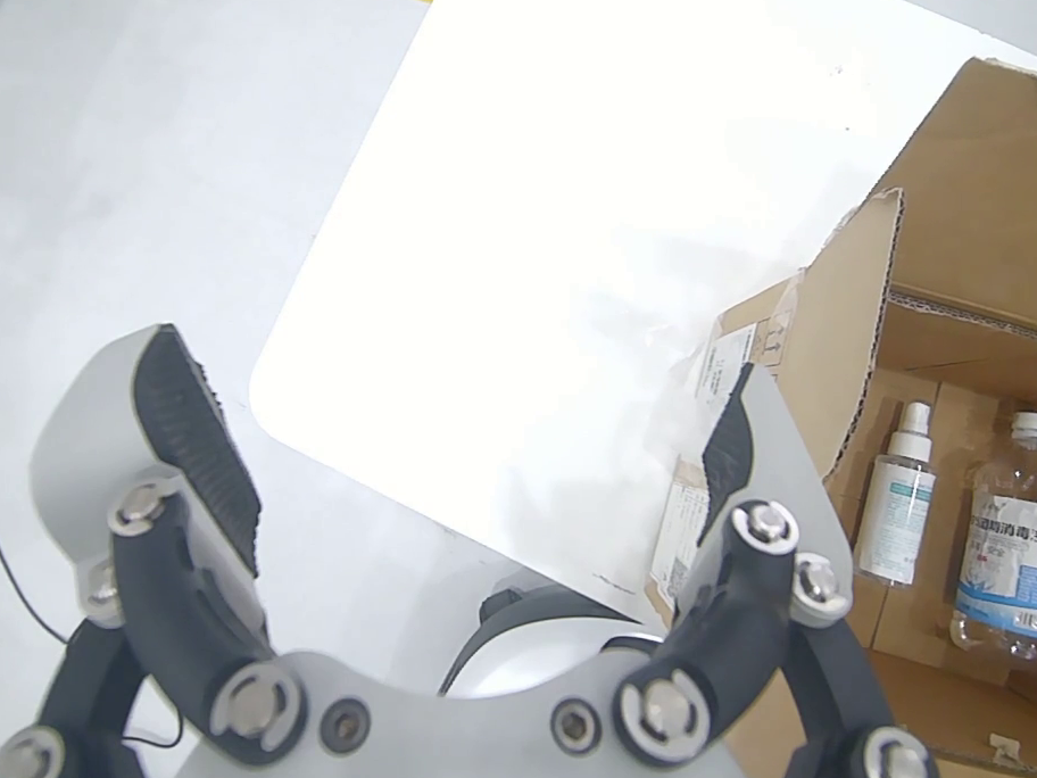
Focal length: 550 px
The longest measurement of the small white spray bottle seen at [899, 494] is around 13.7 centimetres.
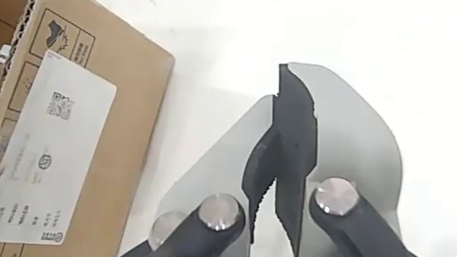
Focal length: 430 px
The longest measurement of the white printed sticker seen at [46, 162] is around 12.5 centimetres.
